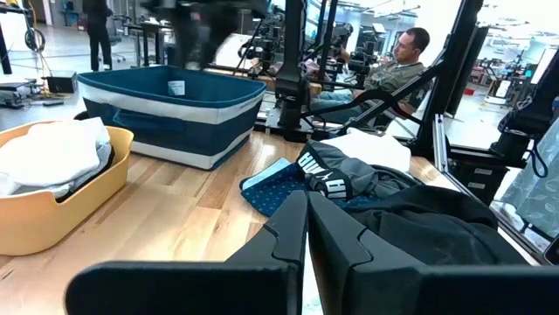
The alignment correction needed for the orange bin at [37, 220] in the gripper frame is 10.2 inches to the left and 3.9 inches down.
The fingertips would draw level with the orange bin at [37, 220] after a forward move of 5.9 inches.
